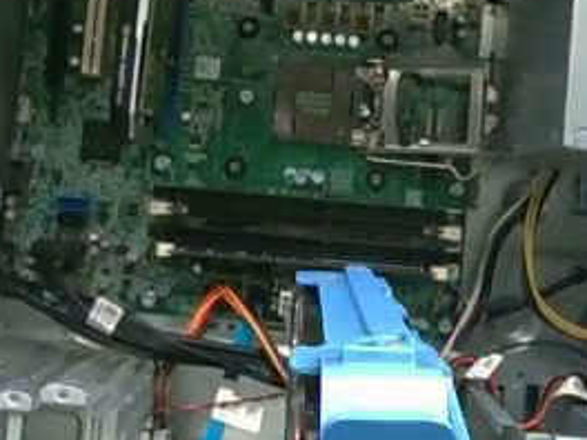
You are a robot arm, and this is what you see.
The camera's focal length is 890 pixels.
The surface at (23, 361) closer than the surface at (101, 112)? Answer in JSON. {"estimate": true}
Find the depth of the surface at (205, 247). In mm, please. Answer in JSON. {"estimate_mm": 457}
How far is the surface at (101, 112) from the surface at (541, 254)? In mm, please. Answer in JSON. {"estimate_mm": 247}
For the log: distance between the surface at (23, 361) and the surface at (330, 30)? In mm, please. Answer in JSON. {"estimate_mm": 223}
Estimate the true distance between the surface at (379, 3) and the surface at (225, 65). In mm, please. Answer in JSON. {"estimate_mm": 88}
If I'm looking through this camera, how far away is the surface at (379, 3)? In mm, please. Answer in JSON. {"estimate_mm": 463}
